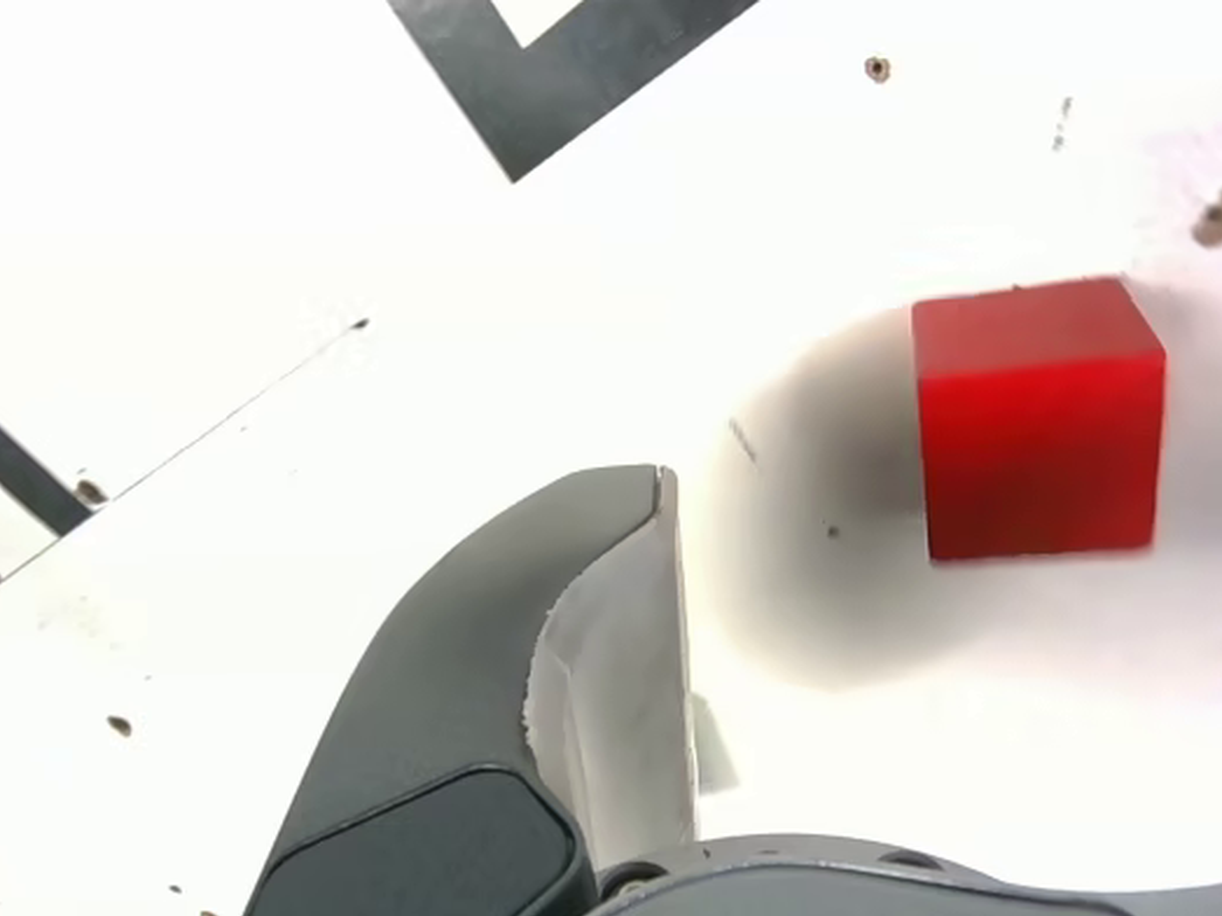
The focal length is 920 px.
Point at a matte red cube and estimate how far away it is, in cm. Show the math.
Location: (1040, 379)
Endpoints: (922, 428), (1162, 410)
Size in pixels = √((1162 − 922)² + (428 − 410)²) = 241 px
Real size ≈ 3.8 cm
Depth = focal length × real size / size in pixels = 920 × 3.8 / 241 = 14.5 cm
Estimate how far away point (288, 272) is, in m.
0.21
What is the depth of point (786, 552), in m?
0.23
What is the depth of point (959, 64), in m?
0.16
